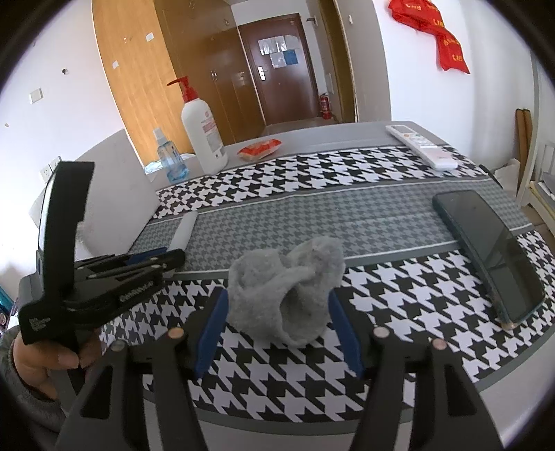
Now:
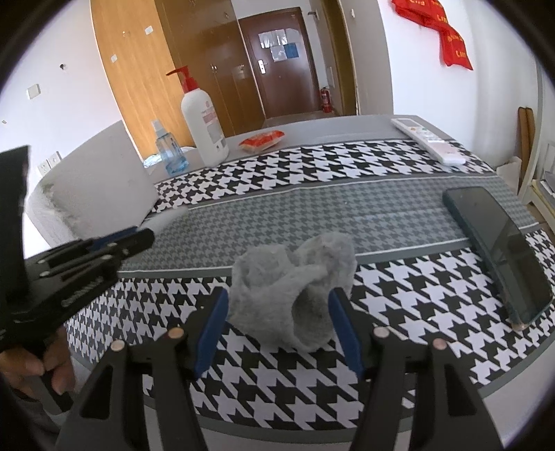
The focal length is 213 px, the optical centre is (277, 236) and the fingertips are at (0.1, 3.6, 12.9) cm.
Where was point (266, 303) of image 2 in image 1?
[258, 301]
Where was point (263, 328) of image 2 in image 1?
[255, 324]
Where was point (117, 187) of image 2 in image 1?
[119, 193]
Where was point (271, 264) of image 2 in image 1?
[264, 266]
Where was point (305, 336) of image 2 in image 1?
[296, 333]
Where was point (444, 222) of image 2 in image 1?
[433, 226]
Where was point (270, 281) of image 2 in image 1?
[263, 282]
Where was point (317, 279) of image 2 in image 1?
[306, 279]
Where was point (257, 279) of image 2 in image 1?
[252, 280]
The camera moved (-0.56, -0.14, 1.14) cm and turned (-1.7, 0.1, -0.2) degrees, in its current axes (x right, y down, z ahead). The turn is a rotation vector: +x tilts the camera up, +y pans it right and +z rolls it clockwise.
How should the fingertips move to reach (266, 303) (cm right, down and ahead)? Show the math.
In image 1: (258, 301)
Lens distortion: small
Without the rotation = (258, 301) rotated by (1.7, -0.1, 0.2) degrees = (258, 294)
Parallax in y = 294 - 303 = -9 px, too small to triangulate
Estimated depth: about 11.8 cm
Right of the camera: about -0.6 cm
Down from the camera: about 3.9 cm
From the fingertips = (right, down, depth) - fingertips = (-0.6, 3.9, 11.8) - (0.1, 3.6, 12.9) = (-0.7, 0.3, -1.1) cm
Between the fingers? yes
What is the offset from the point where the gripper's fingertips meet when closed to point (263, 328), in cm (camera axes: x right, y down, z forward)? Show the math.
In image 1: (255, 324)
Lens distortion: small
Without the rotation = (255, 324) rotated by (1.7, -0.1, 0.2) degrees = (255, 317)
Parallax in y = 317 - 328 = -11 px
Pixels from centre = 317 - 236 = 81 px
Depth = (focal length * move down - pixels from centre * move ahead) / parallax = (213 * (-0.14) - 81 * 1.14) / (-11) = (-29.82 - 92.34) / (-11) = -122.16 / (-11) = 11.1 cm
Right of the camera: about -0.8 cm
Down from the camera: about 5.1 cm
From the fingertips = (right, down, depth) - fingertips = (-0.8, 5.1, 11.1) - (0.1, 3.6, 12.9) = (-0.9, 1.5, -1.8) cm
Between the fingers? yes
